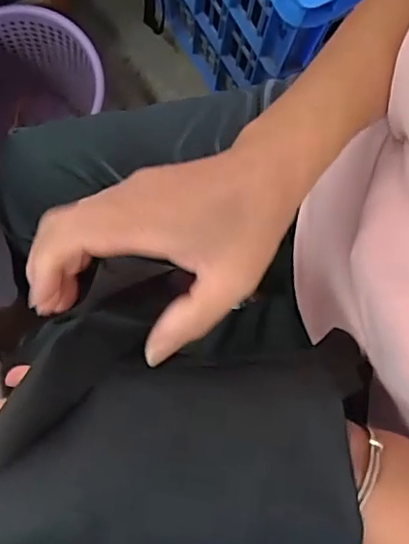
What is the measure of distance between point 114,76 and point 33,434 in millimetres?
1012

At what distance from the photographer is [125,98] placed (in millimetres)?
1184

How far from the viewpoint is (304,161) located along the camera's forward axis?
0.31m

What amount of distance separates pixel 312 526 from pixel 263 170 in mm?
179

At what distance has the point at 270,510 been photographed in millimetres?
288

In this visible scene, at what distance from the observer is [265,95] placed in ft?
1.76

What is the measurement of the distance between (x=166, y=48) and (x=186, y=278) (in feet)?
3.30

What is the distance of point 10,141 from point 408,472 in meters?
0.42

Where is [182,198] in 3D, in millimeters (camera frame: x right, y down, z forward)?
(-12, -37, 281)

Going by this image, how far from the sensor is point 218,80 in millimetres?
1063

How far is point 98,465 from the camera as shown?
268 millimetres

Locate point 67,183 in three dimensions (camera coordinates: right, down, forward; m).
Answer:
(-0.125, -0.082, 0.507)

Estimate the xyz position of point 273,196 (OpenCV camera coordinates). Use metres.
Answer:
(0.034, -0.040, 0.299)

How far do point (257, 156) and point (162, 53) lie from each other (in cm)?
96.6

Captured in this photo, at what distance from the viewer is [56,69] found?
1052 mm

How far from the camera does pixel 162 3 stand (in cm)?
104.9

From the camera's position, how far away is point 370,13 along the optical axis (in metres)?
0.35
